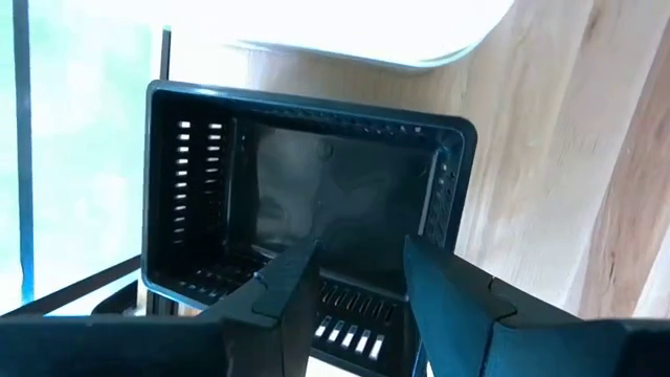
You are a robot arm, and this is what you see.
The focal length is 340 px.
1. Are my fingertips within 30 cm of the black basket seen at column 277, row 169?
Yep.
